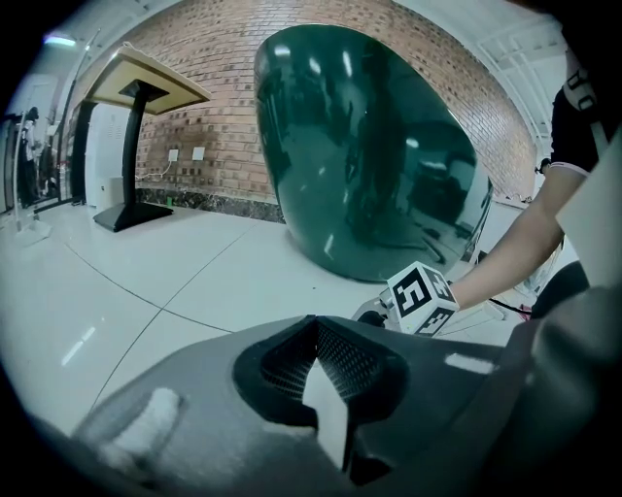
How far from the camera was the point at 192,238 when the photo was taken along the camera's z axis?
507mm

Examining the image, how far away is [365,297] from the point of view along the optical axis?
0.407m

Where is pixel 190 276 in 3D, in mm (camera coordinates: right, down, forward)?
(-325, 83, 323)

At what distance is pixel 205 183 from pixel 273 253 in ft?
2.568

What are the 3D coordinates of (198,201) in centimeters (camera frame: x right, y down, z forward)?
(-79.0, -30.4, 84.9)

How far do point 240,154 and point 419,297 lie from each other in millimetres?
1065

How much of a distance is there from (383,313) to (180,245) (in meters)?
0.657

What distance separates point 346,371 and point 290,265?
442 mm

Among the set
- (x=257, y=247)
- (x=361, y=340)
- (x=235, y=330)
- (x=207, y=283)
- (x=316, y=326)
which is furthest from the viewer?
(x=257, y=247)

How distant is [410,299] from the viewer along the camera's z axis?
158 millimetres

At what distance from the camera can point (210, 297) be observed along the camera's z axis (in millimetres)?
286

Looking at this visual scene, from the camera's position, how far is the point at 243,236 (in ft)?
2.087

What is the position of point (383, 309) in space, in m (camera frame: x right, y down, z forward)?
(0.120, 0.109, 0.225)

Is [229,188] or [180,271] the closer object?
[180,271]

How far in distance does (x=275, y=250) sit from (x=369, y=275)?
359mm

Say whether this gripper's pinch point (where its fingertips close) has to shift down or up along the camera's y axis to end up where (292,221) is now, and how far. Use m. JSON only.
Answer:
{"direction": "up", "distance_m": 0.127}

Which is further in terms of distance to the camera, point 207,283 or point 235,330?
point 207,283

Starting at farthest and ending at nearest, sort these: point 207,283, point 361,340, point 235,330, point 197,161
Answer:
point 197,161 > point 207,283 > point 235,330 > point 361,340

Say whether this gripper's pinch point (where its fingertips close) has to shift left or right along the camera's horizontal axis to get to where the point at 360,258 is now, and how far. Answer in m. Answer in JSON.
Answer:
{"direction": "right", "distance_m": 0.126}

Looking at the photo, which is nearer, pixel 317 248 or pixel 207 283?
pixel 207 283

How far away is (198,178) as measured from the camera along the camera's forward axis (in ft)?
2.643

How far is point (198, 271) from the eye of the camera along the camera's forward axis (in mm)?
351

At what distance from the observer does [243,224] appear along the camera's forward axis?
77.6 cm

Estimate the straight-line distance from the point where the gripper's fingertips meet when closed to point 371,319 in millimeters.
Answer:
187

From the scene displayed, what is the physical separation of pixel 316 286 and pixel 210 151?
1.054 m

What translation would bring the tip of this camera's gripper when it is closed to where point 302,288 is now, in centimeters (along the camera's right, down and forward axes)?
(-3.6, 6.7, 28.7)

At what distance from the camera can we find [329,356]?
0.083 meters
